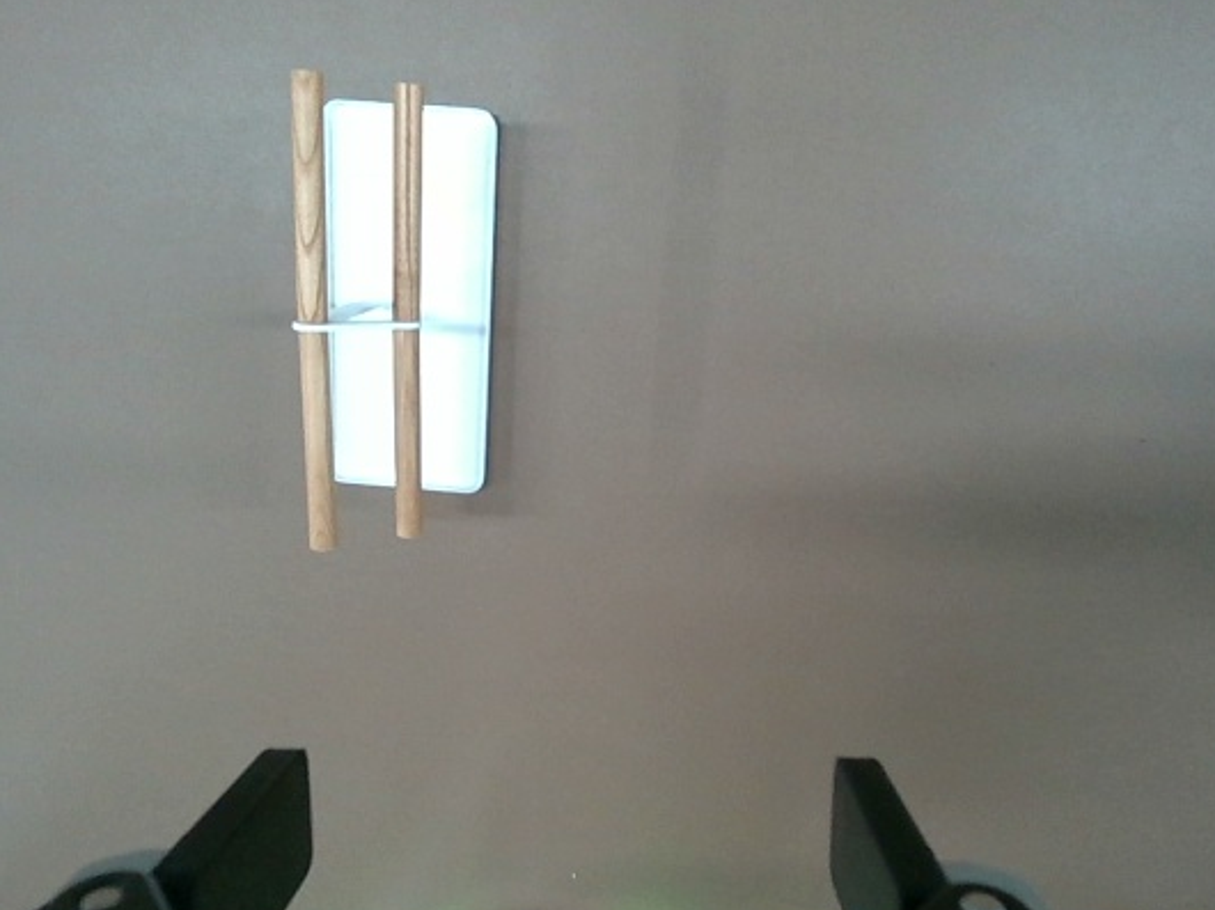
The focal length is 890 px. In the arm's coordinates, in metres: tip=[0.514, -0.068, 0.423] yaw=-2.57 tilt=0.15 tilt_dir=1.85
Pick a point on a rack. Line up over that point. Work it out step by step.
Rack: at (457, 306)
Spot straight below the gripper: (640, 419)
Offset right in the image ≈ -0.114 m
Offset up in the image ≈ 0.074 m
Image right, in the arm's axes = (cos(yaw), sin(yaw)) = (cos(-2.57), sin(-2.57)) = (-0.841, -0.541)
Image up, in the arm's axes = (-sin(yaw), cos(yaw)) = (0.541, -0.841)
Move = offset right · image right + offset up · image up = -0.114 · (-0.841, -0.541) + 0.074 · (0.541, -0.841) = (0.136, -0.001) m
Target = tip + move = (0.514, -0.068) + (0.136, -0.001) = (0.650, -0.069) m
Length of the move = √(0.136² + (-0.001)²) = 0.136 m
Lined up before moving (within 0.02 m)? 0.136 ≥ 0.02, so no
